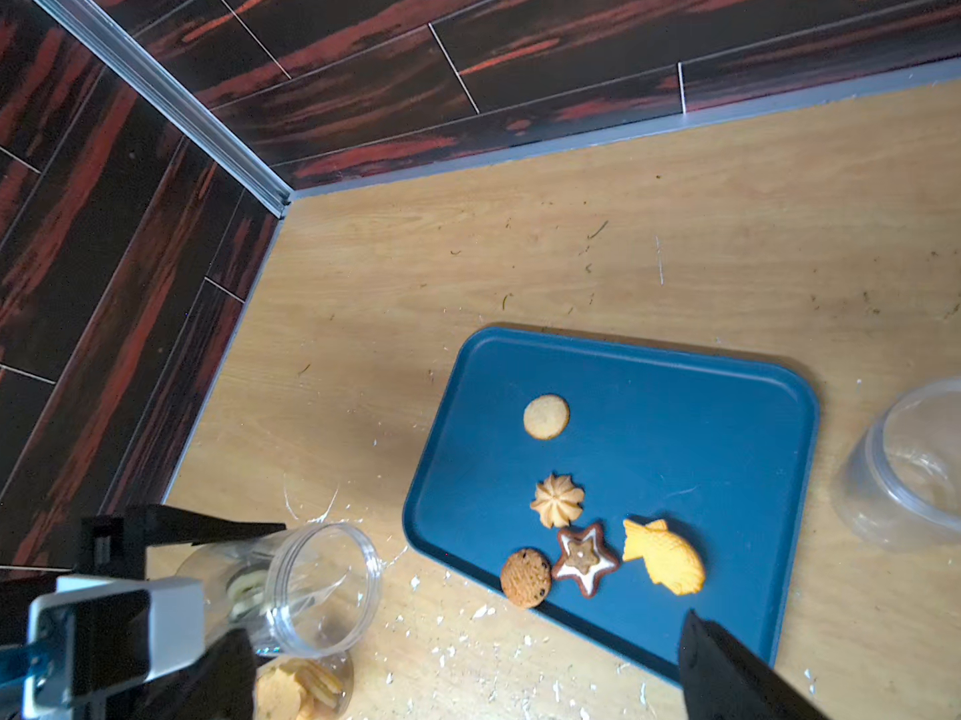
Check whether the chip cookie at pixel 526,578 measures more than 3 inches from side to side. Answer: nope
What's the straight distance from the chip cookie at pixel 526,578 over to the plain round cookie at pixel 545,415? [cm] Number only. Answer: 13.1
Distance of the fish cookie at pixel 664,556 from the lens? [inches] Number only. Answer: 12.4
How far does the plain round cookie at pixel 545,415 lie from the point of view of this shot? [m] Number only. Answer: 0.406
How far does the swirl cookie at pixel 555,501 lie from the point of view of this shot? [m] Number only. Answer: 0.371
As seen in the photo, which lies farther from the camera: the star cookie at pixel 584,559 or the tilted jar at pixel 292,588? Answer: star cookie
